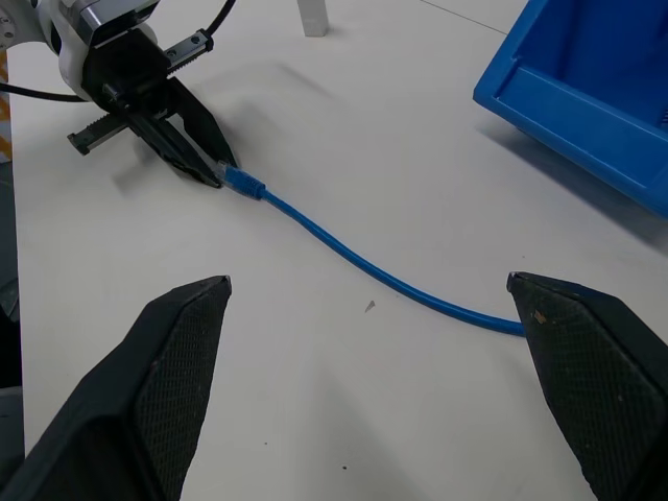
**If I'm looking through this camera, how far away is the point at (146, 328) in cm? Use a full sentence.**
The range from the camera to the point at (146, 328) is 7.0 cm.

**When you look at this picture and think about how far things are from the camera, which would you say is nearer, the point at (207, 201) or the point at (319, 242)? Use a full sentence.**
Between the point at (207, 201) and the point at (319, 242), the one closer to the camera is the point at (319, 242).

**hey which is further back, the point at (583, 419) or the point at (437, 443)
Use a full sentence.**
Comparing the point at (437, 443) and the point at (583, 419), the more distant object is the point at (437, 443).

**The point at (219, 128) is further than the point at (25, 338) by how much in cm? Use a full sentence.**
Seen from the camera, the point at (219, 128) lies further off than the point at (25, 338) by about 5.8 cm.

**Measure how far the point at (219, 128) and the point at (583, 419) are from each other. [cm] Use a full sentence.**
Measured point to point, the point at (219, 128) and the point at (583, 419) are 26.6 cm apart.

